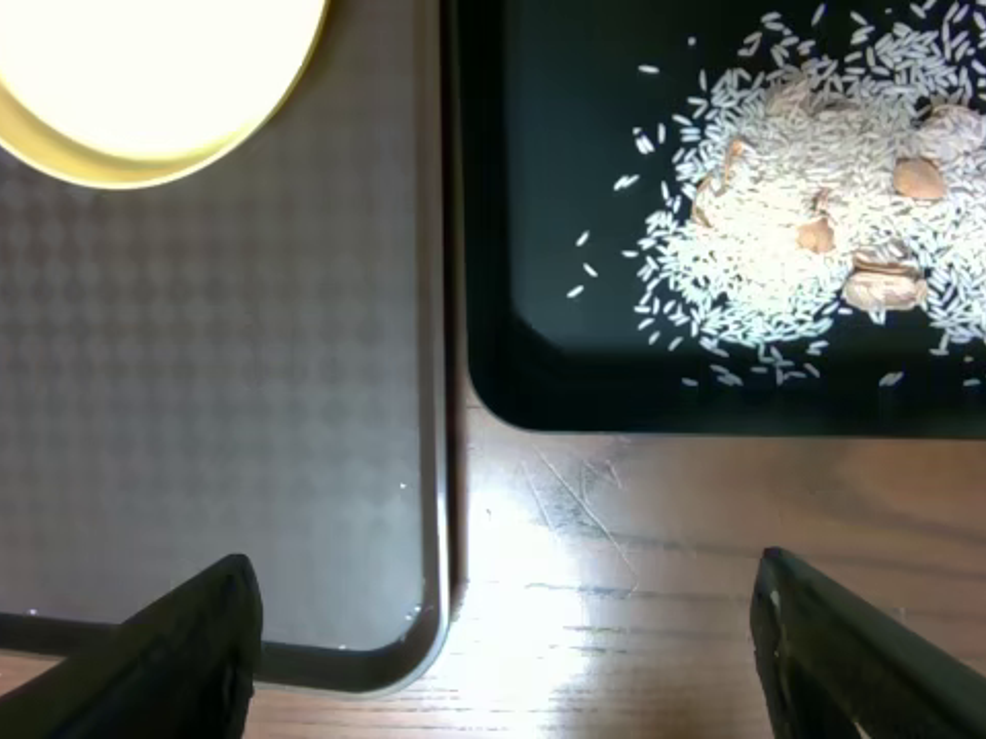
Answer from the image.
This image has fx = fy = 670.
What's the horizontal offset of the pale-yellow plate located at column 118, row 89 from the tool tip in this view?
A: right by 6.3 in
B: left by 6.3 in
B
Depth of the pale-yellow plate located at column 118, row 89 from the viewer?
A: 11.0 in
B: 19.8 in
A
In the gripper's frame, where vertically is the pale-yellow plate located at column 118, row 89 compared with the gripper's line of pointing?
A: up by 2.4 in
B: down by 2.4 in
A
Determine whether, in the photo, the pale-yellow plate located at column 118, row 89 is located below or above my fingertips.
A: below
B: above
B
